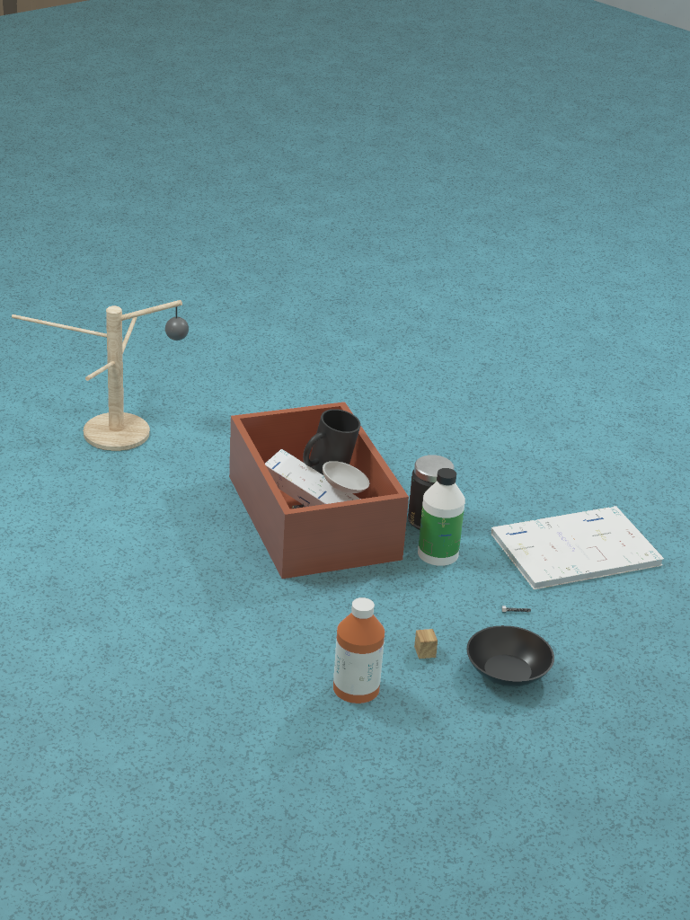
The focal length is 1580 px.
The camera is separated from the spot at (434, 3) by 5.17m.
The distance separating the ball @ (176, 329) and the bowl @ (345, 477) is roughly 0.38m.
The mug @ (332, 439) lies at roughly 2.51m from the camera.
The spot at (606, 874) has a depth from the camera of 1.95m.
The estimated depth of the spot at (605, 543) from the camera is 2.54m.
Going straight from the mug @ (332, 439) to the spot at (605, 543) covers 0.47m.
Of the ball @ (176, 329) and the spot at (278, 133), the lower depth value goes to the ball @ (176, 329).
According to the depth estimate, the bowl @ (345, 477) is 2.53m from the camera.
